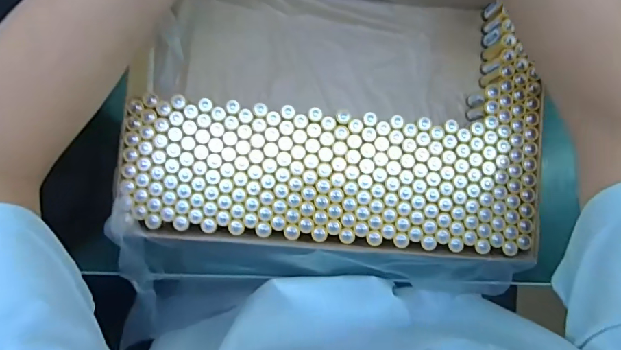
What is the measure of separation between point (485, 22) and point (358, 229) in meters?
0.247

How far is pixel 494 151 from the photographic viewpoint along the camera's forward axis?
1.225ft

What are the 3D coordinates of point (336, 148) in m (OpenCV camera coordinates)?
(0.024, -0.024, 0.372)

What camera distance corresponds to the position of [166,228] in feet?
1.233

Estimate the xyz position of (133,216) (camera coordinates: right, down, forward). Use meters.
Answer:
(-0.155, 0.036, 0.370)

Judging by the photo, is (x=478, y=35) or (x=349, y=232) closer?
(x=349, y=232)

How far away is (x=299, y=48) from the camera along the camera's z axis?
417mm

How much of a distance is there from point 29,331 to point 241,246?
7.16 inches

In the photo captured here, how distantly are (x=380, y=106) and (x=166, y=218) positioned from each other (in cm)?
23.1

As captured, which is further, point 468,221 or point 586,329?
point 468,221

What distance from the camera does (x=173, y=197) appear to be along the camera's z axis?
37.0cm

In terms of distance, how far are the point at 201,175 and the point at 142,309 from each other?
154 millimetres

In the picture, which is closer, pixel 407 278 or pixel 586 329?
pixel 586 329

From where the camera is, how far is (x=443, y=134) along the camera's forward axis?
372mm

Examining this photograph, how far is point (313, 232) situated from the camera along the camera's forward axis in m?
0.373

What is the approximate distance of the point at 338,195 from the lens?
14.70 inches

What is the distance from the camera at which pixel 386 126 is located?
0.372 m

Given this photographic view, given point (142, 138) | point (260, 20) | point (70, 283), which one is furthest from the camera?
point (260, 20)

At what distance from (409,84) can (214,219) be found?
0.772 ft

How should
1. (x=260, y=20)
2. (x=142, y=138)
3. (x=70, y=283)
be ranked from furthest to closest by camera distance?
(x=260, y=20) > (x=142, y=138) > (x=70, y=283)

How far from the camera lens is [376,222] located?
374 millimetres

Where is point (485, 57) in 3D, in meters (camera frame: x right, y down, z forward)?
(0.178, -0.119, 0.413)

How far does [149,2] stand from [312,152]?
0.572 feet
